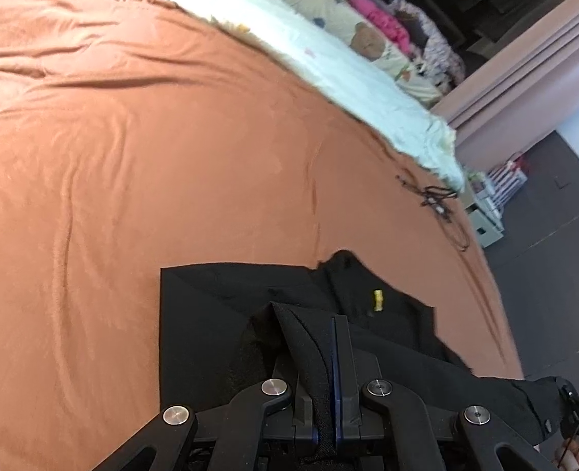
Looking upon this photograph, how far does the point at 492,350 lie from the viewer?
2.111ft

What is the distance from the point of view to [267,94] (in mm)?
634

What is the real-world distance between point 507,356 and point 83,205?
988 mm

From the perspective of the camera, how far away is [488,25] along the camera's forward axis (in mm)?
1312

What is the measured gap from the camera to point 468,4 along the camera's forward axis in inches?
52.22

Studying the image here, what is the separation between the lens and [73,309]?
220mm

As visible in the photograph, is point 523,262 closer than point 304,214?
No

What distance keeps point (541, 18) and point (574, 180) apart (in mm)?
977

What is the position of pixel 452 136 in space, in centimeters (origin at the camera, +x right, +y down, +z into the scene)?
(69.2, -43.5, 118.6)

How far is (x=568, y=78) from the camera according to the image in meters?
1.074

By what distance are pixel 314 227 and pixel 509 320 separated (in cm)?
161.7

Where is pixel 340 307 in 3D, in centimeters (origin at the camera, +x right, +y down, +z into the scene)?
(6.6, 9.3, 40.1)

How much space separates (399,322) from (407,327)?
1.8 cm

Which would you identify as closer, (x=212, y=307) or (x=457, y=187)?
(x=212, y=307)

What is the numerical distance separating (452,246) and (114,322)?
83.0 centimetres

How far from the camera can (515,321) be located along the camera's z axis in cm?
140.7

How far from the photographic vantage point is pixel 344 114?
81.6 centimetres

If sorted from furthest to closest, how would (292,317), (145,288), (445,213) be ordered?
(445,213) > (145,288) > (292,317)

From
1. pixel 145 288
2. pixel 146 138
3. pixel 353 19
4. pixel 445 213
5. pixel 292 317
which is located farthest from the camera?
pixel 353 19

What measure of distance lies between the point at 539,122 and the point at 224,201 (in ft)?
6.297

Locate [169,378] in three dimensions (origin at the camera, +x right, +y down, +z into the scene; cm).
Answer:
(-10.3, 11.9, 23.3)

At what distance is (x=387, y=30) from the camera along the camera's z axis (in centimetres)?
128.7

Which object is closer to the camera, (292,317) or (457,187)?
(292,317)
